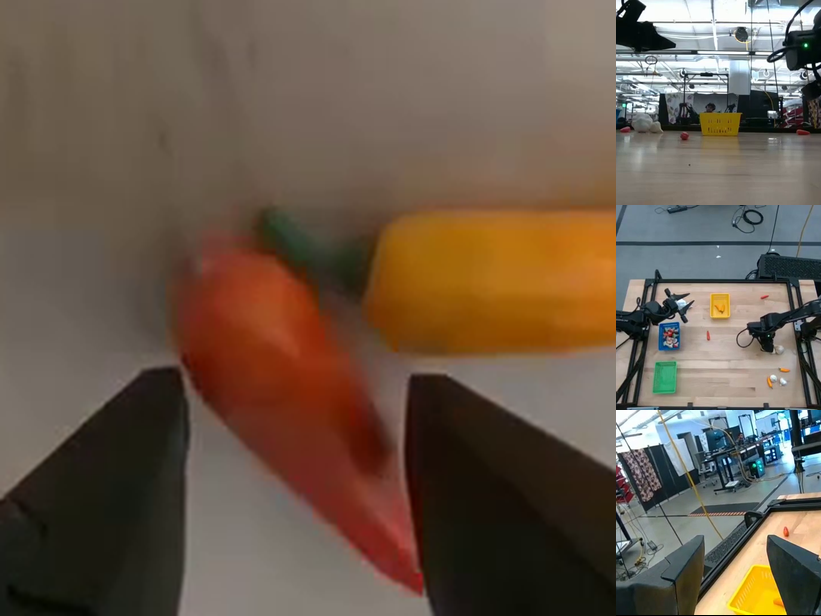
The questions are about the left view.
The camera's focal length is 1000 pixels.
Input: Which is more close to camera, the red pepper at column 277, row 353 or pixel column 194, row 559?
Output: That's the red pepper at column 277, row 353.
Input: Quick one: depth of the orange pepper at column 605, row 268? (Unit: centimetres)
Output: Its depth is about 10.1 cm.
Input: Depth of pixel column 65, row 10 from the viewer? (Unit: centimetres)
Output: 9.4 cm or so.
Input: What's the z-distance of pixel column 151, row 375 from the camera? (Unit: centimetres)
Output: Estimated at 10.6 cm.
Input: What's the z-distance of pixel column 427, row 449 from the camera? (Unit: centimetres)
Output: Roughly 9.9 cm from the viewpoint.
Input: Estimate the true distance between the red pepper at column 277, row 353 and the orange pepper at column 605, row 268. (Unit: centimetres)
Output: Somewhere around 3.3 cm.
